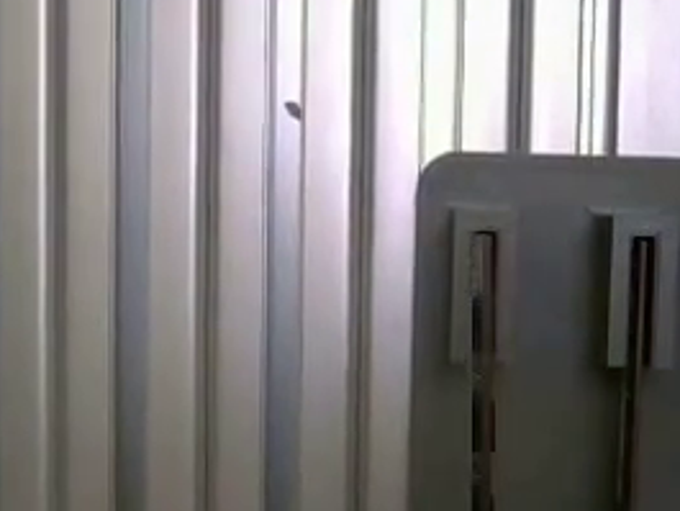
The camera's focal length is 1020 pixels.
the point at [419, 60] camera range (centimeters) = 26
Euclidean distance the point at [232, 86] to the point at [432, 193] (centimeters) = 6
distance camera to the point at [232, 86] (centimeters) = 26
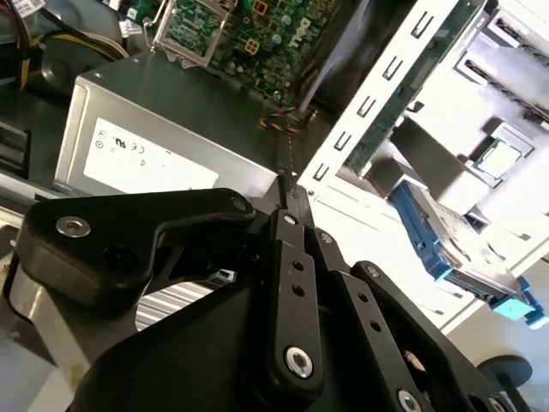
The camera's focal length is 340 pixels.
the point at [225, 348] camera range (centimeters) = 7
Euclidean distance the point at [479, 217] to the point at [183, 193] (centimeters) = 37
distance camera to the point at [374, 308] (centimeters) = 9
